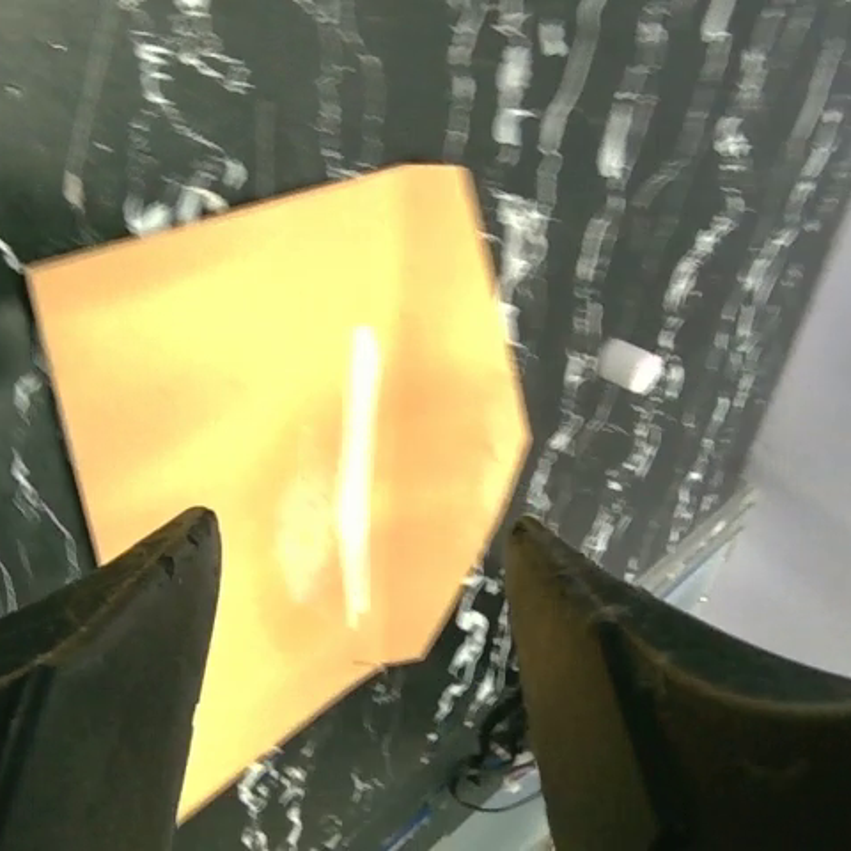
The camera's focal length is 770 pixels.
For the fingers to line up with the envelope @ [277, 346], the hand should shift 24 mm to the left.
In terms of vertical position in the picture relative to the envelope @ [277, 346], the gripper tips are further down.
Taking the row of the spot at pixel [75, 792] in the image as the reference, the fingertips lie above it.
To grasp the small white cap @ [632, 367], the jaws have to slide right.
